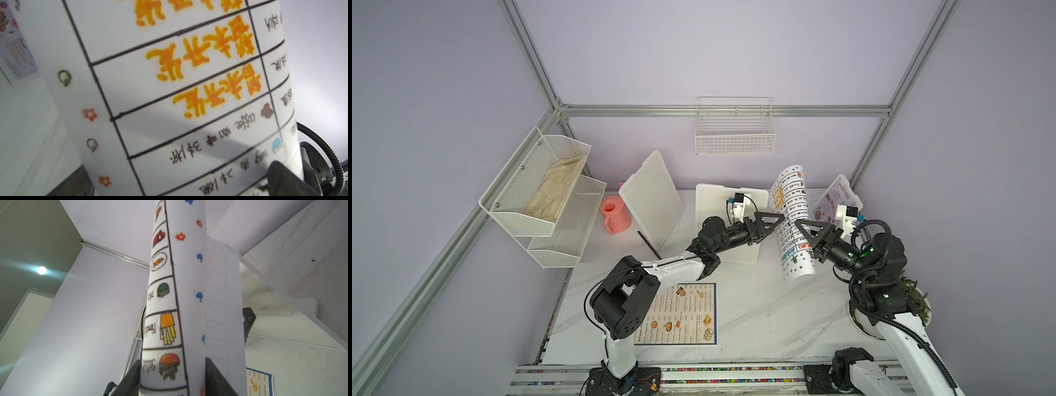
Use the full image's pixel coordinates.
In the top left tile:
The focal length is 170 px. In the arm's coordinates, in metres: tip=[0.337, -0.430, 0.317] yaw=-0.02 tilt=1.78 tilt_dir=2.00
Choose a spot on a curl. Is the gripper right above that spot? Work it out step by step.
Curl: at (169, 55)
Going straight down, the gripper lands at: (185, 170)
Offset right in the picture ≈ -0.056 m
Offset up in the picture ≈ -0.019 m, after correcting for the viewing angle (in raw pixels, the point is above the landing spot)
Picture right, in the arm's axes = (cos(yaw), sin(yaw)) = (cos(-0.02), sin(-0.02)) = (1.000, -0.020)
Picture up, in the arm's axes = (-sin(yaw), cos(yaw)) = (0.020, 1.000)
Move = offset right * picture right + offset up * picture up = -0.056 * (1.000, -0.020) + (-0.019) * (0.020, 1.000) = (-0.056, -0.018) m
Target = tip + move = (0.337, -0.430) + (-0.056, -0.018) = (0.281, -0.448) m
Distance to move = sqrt((-0.056)^2 + (-0.018)^2) = 0.059 m
Lined up (within 0.02 m)? 0.059 >= 0.02, so no
